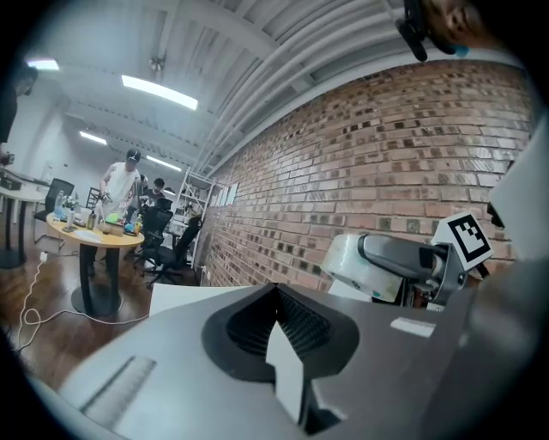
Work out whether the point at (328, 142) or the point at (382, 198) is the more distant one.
the point at (328, 142)
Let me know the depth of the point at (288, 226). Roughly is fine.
66 cm
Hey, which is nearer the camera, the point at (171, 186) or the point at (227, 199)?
the point at (227, 199)
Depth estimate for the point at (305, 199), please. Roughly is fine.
62 cm
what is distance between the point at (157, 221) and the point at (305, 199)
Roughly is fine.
195 cm
